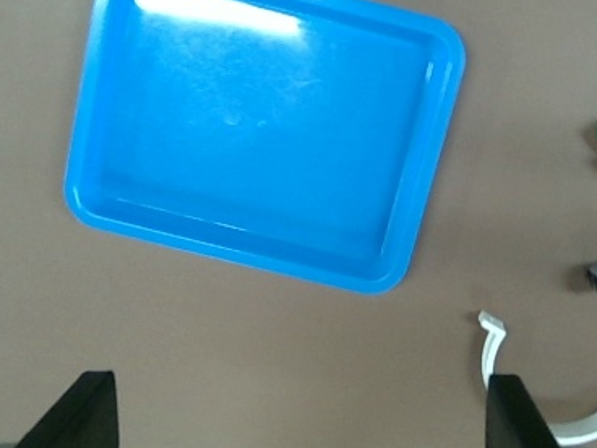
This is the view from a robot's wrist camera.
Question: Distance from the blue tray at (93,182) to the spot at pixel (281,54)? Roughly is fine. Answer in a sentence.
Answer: The spot at pixel (281,54) and the blue tray at (93,182) are 22 centimetres apart.

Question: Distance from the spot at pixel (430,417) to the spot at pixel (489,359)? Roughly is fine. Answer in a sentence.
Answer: The spot at pixel (489,359) and the spot at pixel (430,417) are 10 centimetres apart.

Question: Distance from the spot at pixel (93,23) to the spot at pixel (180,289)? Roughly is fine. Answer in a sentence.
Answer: The spot at pixel (180,289) and the spot at pixel (93,23) are 27 centimetres apart.

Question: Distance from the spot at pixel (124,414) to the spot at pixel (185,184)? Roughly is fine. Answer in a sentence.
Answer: The spot at pixel (185,184) and the spot at pixel (124,414) are 26 centimetres apart.

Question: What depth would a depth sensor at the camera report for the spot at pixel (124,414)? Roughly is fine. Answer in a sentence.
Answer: The spot at pixel (124,414) lies at roughly 69 centimetres from the camera.

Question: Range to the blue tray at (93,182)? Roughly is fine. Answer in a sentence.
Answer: From the lens, the blue tray at (93,182) is about 62 centimetres away.

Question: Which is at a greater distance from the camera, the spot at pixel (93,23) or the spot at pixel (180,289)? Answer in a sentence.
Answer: Of the spot at pixel (93,23) and the spot at pixel (180,289), the one sitting further away is the spot at pixel (180,289).

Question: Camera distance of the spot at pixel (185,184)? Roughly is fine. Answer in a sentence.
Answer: In this image, the depth of the spot at pixel (185,184) is roughly 62 centimetres.

